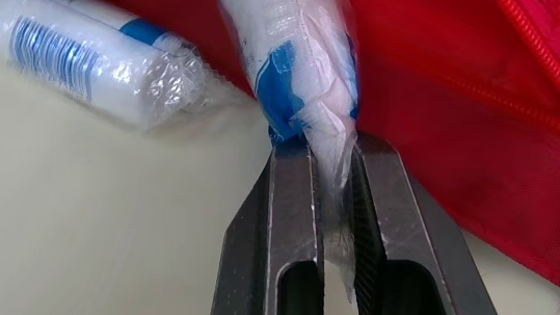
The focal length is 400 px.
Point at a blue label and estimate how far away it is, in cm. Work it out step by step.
Position in the image: (43, 50)
Endpoints: (44, 78), (65, 35)
Size in the image = √((65 − 44)² + (78 − 35)²) = 48 px
Real size ≈ 1.6 cm
Depth = focal length × real size / size in the image = 400 × 1.6 / 48 = 13.3 cm
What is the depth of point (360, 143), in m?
0.08
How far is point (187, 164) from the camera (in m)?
0.12
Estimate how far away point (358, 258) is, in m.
0.07
